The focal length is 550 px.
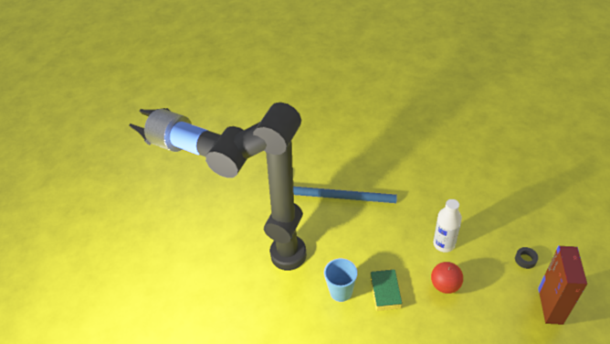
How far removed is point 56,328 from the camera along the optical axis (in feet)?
4.390

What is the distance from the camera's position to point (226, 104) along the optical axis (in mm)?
1858

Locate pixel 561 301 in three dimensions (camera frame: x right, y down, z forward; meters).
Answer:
(0.552, 0.278, 1.188)

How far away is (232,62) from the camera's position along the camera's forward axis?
2014mm

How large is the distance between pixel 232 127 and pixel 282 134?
11.9cm

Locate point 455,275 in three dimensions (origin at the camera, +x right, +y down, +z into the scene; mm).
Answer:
(351, 242, 1289)

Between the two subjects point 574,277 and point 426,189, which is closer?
point 574,277

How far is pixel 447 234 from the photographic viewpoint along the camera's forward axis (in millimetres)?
1358

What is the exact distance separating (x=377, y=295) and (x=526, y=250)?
0.399 meters

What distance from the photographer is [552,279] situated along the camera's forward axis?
1.223 m

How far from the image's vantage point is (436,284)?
4.275 feet

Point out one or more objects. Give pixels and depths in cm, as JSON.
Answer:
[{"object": "hammer", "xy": [345, 194], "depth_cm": 153.2}, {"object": "box", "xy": [562, 284], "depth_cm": 116.5}, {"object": "sponge", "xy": [385, 290], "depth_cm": 132.0}, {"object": "bottle", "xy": [447, 227], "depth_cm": 133.7}]

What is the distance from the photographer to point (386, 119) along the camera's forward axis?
176.0cm

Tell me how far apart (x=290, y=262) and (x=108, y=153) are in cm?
73.6

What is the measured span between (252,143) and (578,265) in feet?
2.382

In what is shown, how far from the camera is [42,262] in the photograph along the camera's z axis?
57.98 inches

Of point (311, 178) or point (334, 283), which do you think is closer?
point (334, 283)

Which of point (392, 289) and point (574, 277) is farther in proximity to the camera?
point (392, 289)
